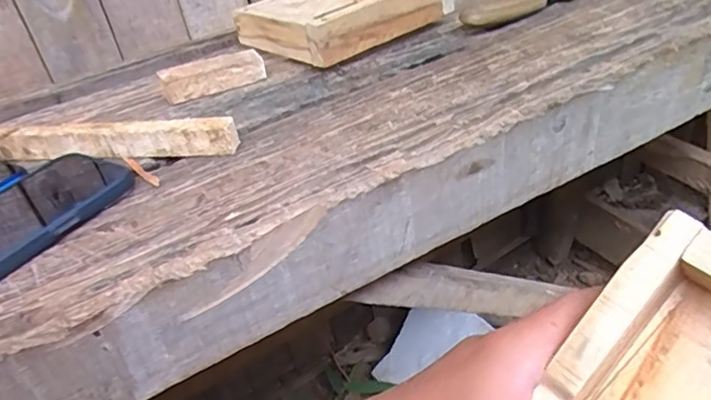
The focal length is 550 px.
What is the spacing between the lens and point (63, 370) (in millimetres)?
285

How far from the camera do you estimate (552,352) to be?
0.734 feet

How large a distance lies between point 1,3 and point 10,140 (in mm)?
272

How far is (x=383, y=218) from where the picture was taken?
13.68 inches

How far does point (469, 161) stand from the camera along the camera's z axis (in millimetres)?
362

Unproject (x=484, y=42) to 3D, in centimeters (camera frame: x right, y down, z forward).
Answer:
(10.7, -13.1, 46.0)

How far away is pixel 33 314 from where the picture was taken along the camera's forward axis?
27.8 centimetres

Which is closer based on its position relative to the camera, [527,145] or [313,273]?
[313,273]

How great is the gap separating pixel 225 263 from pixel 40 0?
46.0cm

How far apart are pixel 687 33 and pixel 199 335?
1.353 feet

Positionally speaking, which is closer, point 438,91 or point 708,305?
point 708,305

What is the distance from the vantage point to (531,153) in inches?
15.28

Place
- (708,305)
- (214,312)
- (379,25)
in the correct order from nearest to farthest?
(708,305) < (214,312) < (379,25)

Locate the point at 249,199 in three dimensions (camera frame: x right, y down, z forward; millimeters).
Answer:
(-63, 0, 329)

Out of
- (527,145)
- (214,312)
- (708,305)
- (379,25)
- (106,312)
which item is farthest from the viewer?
(379,25)

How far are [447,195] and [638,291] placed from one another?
165 mm

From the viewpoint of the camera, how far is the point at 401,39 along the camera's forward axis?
0.47 metres

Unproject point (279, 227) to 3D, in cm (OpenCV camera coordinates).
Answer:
(-4.3, 1.6, 31.3)

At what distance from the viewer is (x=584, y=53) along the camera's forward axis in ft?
1.36

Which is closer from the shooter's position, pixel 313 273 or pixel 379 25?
pixel 313 273

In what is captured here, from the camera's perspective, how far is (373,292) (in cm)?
41.0

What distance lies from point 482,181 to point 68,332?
0.26 meters
